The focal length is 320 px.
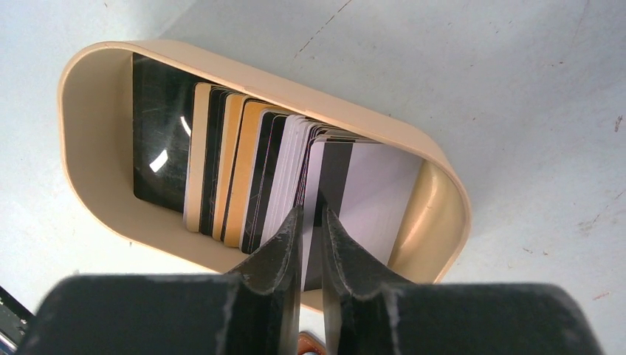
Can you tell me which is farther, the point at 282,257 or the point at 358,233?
the point at 358,233

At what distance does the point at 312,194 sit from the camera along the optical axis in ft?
0.486

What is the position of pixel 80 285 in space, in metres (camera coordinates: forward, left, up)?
(0.034, 0.025, -0.012)

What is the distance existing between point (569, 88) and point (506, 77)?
0.089ft

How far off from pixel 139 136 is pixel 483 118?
176 mm

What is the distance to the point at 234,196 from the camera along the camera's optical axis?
0.166 meters

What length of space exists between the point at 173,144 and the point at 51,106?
9.6 centimetres

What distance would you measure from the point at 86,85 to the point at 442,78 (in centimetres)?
16.4

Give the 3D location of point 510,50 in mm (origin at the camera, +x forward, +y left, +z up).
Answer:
(138, -85, 55)

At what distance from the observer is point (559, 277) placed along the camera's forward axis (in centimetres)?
18.2

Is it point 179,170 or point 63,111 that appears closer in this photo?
point 63,111

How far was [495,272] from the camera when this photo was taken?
188 millimetres

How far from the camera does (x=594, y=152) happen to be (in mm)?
149

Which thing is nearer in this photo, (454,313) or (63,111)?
(454,313)

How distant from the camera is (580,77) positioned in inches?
5.40

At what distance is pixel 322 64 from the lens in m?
0.155

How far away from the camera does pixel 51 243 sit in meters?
0.250

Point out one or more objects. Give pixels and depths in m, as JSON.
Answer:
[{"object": "credit cards", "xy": [251, 170], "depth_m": 0.158}, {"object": "oval tan tray", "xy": [81, 140], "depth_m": 0.155}]
